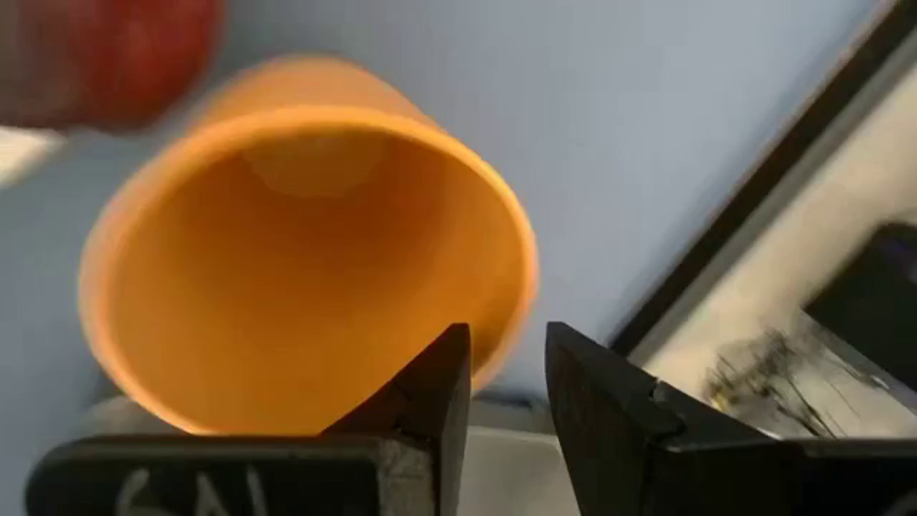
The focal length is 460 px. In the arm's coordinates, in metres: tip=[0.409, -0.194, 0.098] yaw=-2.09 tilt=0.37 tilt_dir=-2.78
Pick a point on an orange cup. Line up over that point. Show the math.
Orange cup: at (317, 235)
Where the gripper would land: (505, 338)
Error right in the picture ~ -0.042 m
Error up in the picture ~ -0.008 m, after correcting for the viewing angle (in raw pixels, the point is above the landing spot)
Picture right, in the arm's axes = (cos(yaw), sin(yaw)) = (cos(-2.09), sin(-2.09)) = (-0.496, -0.868)
Picture up, in the arm's axes = (-sin(yaw), cos(yaw)) = (0.868, -0.496)
Move = error right * picture right + error up * picture up = -0.042 * (-0.496, -0.868) + (-0.008) * (0.868, -0.496) = (0.014, 0.040) m
Goal = tip + move = (0.409, -0.194) + (0.014, 0.040) = (0.423, -0.154) m
Length of the move = sqrt(0.014**2 + 0.040**2) = 0.042 m
Lined up before the move (within 0.02 m)? 0.042 >= 0.02, so no
